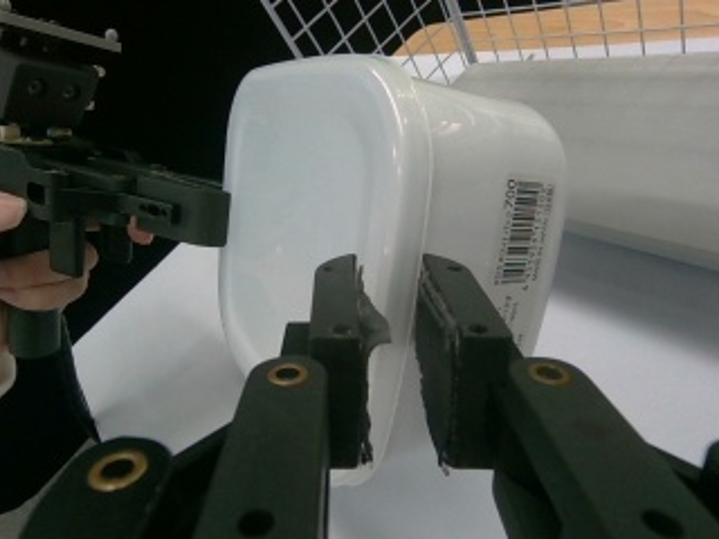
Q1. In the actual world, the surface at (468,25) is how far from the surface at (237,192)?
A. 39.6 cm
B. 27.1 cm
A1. A

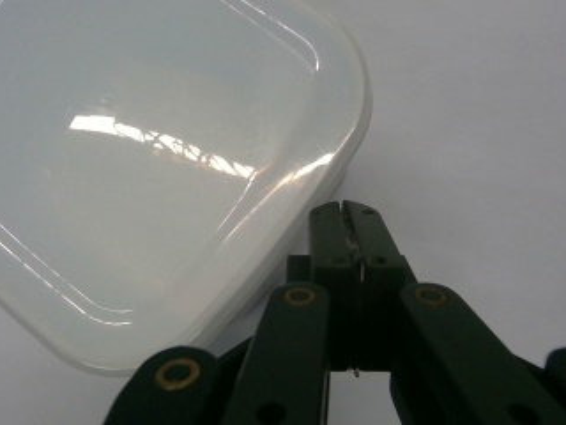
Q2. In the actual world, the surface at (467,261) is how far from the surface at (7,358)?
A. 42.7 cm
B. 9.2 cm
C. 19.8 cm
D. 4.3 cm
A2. C

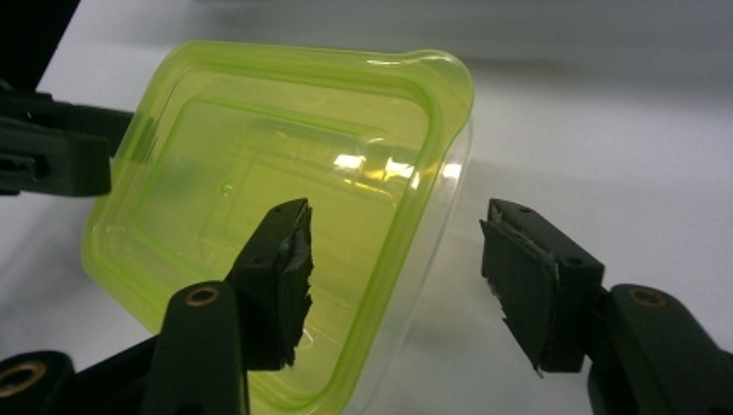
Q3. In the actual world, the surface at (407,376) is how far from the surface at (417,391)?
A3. 0.6 cm.

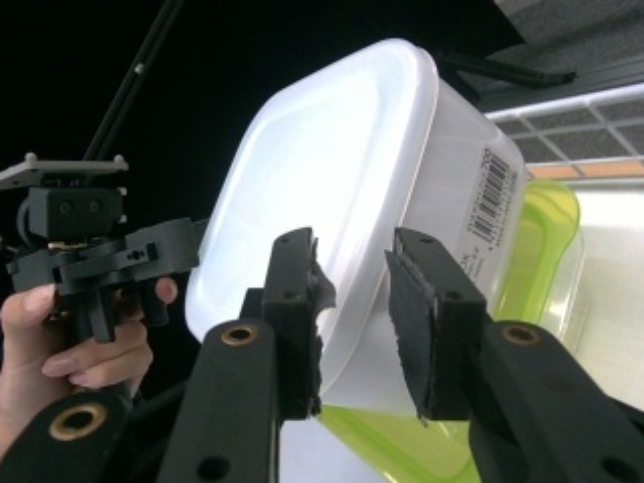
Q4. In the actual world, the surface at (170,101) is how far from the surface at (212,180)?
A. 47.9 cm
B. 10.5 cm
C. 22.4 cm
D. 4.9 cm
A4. C

